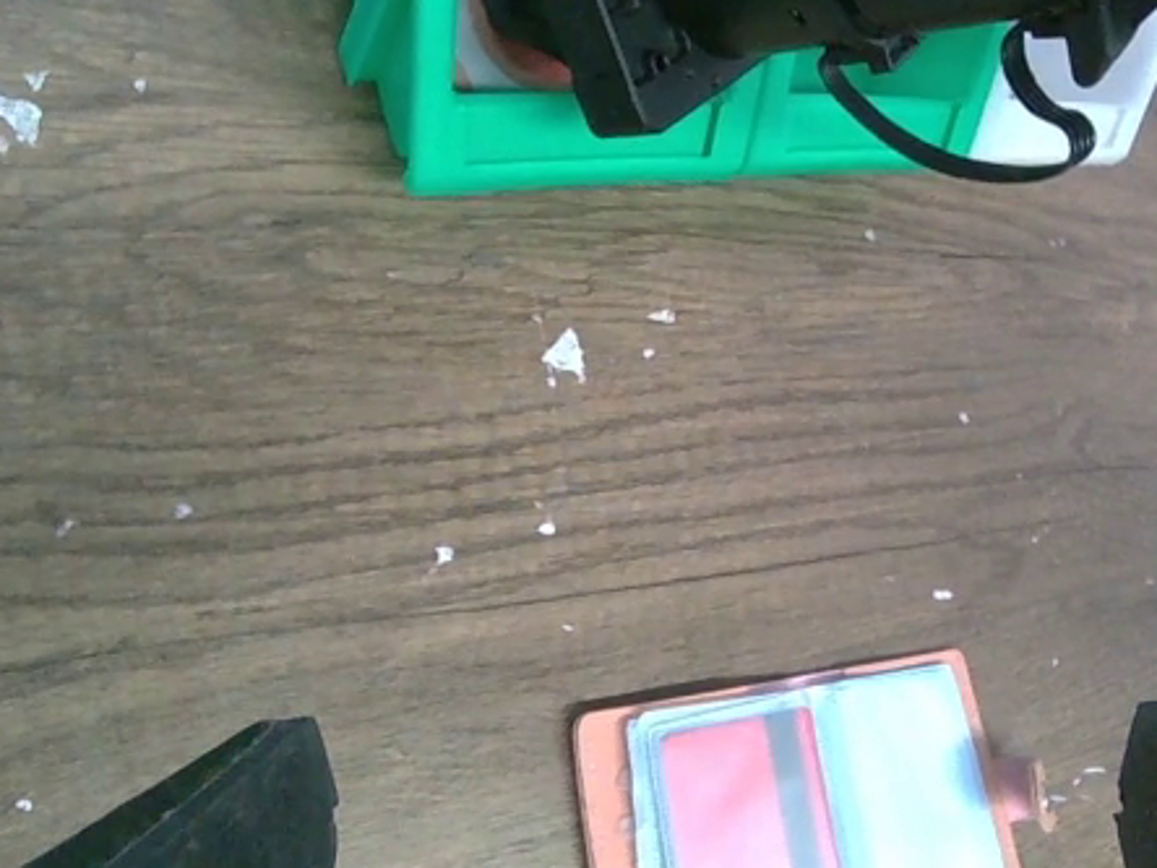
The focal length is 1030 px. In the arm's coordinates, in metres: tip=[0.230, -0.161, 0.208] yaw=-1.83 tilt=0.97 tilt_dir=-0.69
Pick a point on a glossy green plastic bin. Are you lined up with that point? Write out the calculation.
Glossy green plastic bin: at (777, 126)
Going straight down, the gripper lands at: (313, 826)
Offset right in the image ≈ 0.112 m
Offset up in the image ≈ 0.223 m
Image right, in the arm's axes = (cos(yaw), sin(yaw)) = (cos(-1.83), sin(-1.83)) = (-0.256, -0.967)
Image up, in the arm's axes = (-sin(yaw), cos(yaw)) = (0.967, -0.256)
Move = offset right × image right + offset up × image up = 0.112 × (-0.256, -0.967) + 0.223 × (0.967, -0.256) = (0.187, -0.165) m
Goal = tip + move = (0.230, -0.161) + (0.187, -0.165) = (0.417, -0.326) m
Length of the move = √(0.187² + (-0.165)²) = 0.249 m
Lined up (within 0.02 m)? 0.249 ≥ 0.02, so no
